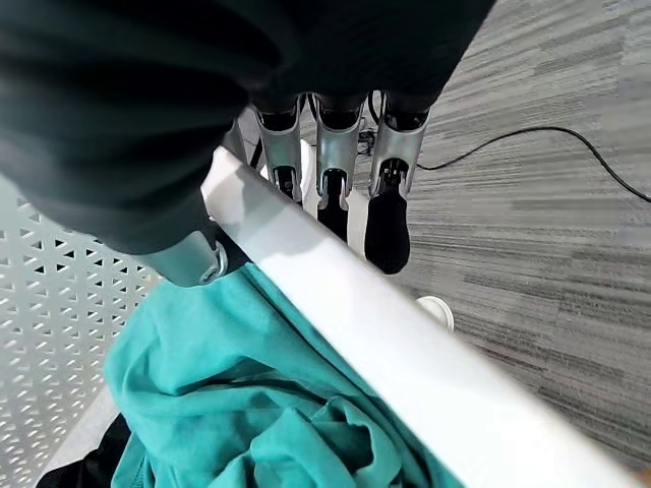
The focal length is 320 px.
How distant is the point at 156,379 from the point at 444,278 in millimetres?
813

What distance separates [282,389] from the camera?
127 mm

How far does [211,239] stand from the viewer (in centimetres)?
9.4

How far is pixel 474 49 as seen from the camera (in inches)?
38.46

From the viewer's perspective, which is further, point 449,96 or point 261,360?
point 449,96

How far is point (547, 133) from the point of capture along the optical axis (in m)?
0.740

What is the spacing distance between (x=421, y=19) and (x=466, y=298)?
813 mm

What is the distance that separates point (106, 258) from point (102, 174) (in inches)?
8.16

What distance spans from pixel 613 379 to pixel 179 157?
749 mm

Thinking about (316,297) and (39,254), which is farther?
(39,254)

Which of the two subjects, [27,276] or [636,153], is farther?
[636,153]

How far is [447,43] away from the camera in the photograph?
70 millimetres

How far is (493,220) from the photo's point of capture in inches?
30.67

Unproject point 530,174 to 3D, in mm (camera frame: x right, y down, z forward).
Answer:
(510, -194, 743)

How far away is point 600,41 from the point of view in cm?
70.0

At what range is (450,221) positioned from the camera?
2.865 ft

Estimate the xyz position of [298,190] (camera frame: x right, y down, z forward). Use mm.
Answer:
(-5, -32, 152)

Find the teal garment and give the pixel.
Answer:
[255,408]
